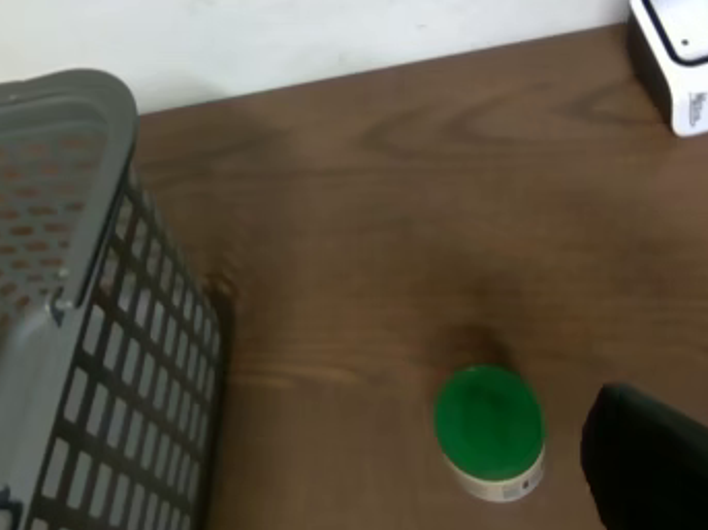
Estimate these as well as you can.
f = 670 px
Need to know: does aligning with the green-lidded jar require a leftward move of the jaws? Answer yes or no. no
Need depth of the green-lidded jar from the camera. Use centimetres. Digits only. 41.6
